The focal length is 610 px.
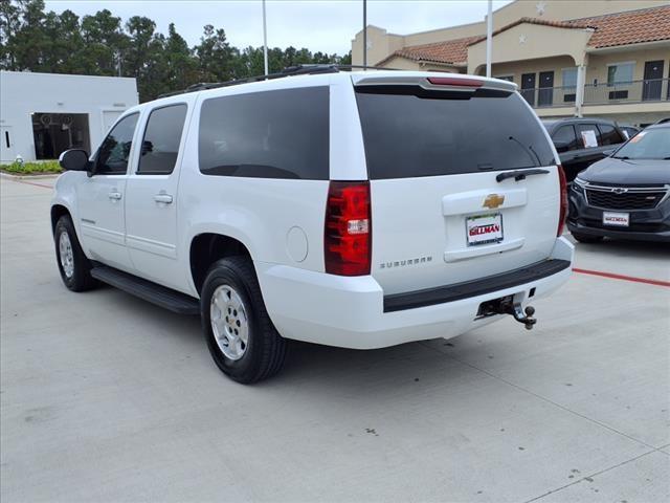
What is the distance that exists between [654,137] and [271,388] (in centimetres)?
734

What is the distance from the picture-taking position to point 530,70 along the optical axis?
3244 cm

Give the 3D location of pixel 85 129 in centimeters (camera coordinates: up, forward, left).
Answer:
(861, 4306, 1763)

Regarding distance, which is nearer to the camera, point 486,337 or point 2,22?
point 486,337

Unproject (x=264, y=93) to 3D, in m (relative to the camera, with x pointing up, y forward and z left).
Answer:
(1.01, 3.90, 0.45)

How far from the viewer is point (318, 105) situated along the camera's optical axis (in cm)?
346

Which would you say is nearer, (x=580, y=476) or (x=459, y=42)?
(x=580, y=476)

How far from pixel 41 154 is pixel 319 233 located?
45070 millimetres

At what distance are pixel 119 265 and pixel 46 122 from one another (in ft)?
138

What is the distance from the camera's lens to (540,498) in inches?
110

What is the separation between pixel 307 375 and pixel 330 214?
1480mm

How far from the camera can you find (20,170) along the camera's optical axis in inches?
1110

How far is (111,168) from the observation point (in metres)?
5.60

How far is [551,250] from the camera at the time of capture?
4.32 meters

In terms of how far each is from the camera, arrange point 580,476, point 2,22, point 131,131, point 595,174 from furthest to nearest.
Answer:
point 2,22, point 595,174, point 131,131, point 580,476

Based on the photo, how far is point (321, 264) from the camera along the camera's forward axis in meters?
3.31

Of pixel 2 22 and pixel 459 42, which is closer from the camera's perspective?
pixel 459 42

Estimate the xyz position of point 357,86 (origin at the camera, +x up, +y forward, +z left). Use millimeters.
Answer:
(916, 3387, -125)

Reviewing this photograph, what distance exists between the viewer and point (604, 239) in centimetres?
919

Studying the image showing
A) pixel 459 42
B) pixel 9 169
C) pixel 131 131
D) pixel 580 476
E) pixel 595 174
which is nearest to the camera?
pixel 580 476

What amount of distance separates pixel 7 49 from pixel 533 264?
258ft

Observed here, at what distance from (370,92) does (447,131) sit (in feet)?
1.83

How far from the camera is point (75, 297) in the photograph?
255 inches
